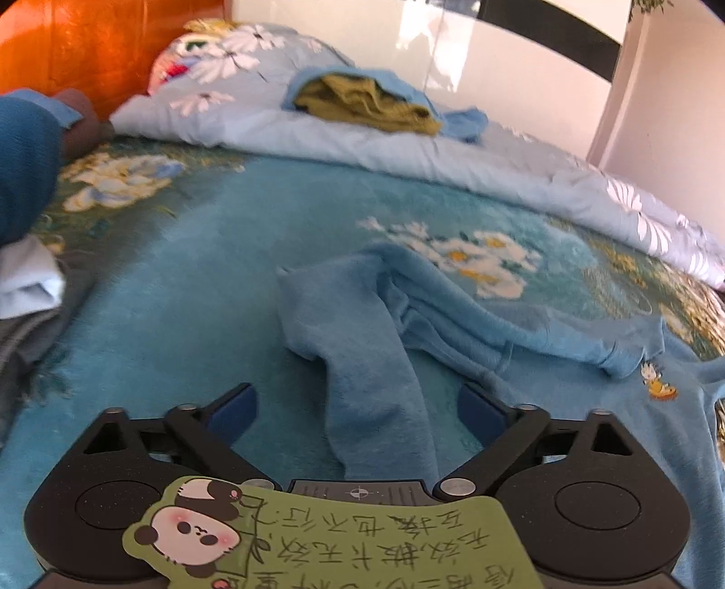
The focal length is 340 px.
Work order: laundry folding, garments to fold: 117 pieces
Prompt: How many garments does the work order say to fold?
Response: The work order says to fold 117 pieces.

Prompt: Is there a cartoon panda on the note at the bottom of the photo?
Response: Yes, there is a cartoon panda on the left side of the note.

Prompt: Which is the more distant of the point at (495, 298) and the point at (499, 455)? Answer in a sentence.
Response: The point at (495, 298) is more distant.

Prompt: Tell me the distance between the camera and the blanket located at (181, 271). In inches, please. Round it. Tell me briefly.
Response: Close to 10 inches.

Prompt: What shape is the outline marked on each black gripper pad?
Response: Round, like an oval

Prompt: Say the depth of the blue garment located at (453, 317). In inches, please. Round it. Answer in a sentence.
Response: I'd say 9 inches.

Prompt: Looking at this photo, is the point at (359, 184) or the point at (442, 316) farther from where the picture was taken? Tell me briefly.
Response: Looks like the point at (359, 184).

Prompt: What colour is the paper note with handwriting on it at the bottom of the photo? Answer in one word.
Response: Green

